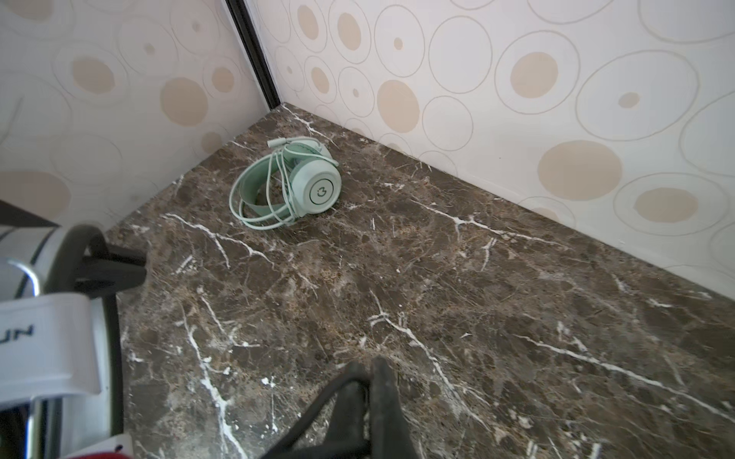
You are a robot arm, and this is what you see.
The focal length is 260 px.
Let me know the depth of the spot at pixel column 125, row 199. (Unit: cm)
61.5 centimetres.

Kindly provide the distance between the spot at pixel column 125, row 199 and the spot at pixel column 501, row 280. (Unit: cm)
83.2 centimetres.

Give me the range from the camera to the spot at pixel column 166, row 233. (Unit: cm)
53.4 centimetres.

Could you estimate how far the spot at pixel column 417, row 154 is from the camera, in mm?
583 millimetres.

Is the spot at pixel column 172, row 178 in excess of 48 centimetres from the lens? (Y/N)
Y.

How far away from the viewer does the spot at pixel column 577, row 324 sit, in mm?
373 millimetres.

